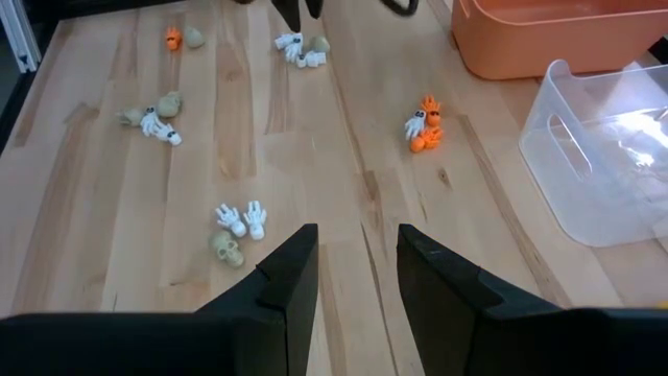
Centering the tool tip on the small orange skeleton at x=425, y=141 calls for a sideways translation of 7.7 cm to the right.
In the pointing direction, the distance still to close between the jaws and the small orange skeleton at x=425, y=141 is 22.1 cm.
